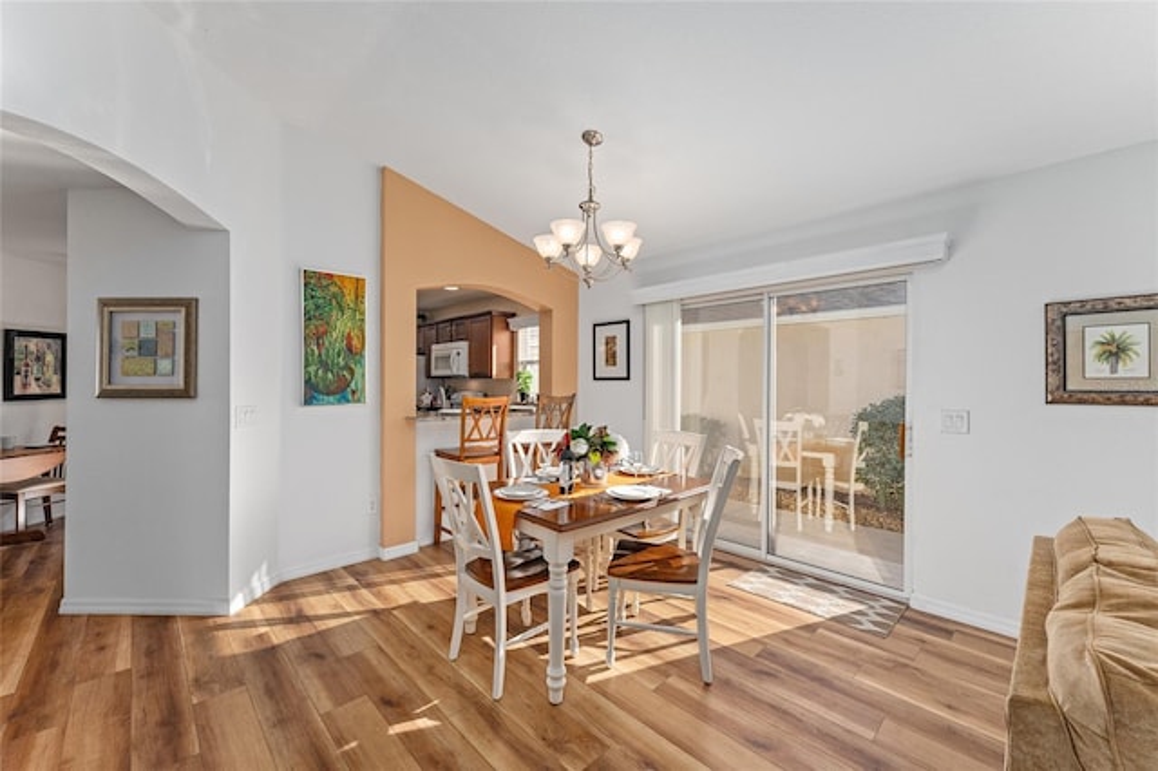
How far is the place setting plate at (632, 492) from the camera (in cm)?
255.0
